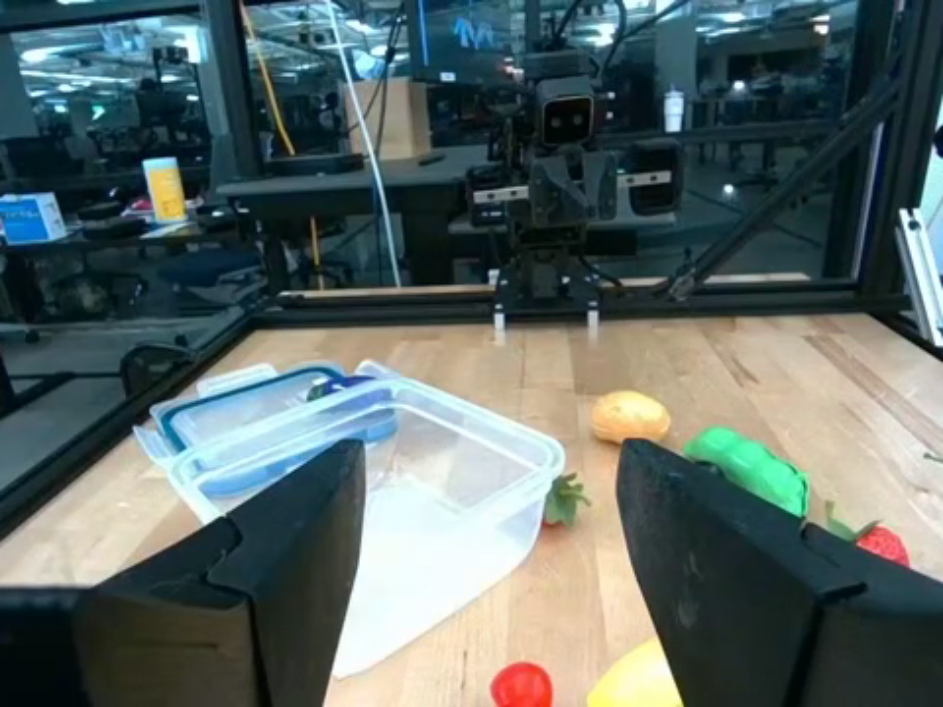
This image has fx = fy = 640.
Operator: what's the side-to-side gap from the fingers to the yellow toy lemon seen at (631, 415)
Answer in a sentence.
Robot: The sideways correction needed to align the end effector with the yellow toy lemon seen at (631, 415) is 0.125 m to the right.
Operator: how far ahead of the gripper tips is the yellow toy lemon seen at (631, 415) along its axis
Answer in a sentence.
Robot: The forward distance from the fingertips along the tool axis to the yellow toy lemon seen at (631, 415) is 0.313 m.
